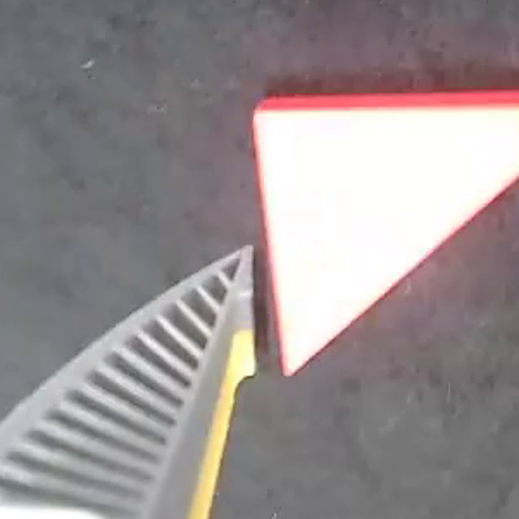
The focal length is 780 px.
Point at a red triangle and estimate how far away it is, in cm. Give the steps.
Position in the image: (375, 188)
Edges: (319, 97), (443, 240)
Apparent size = √((443 − 319)² + (240 − 97)²) = 189 px
Real size ≈ 4.2 cm
Distance = focal length × real size / apparent size = 780 × 4.2 / 189 = 17.3 cm
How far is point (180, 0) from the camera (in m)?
0.175
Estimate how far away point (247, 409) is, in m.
0.212
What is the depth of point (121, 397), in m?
0.095
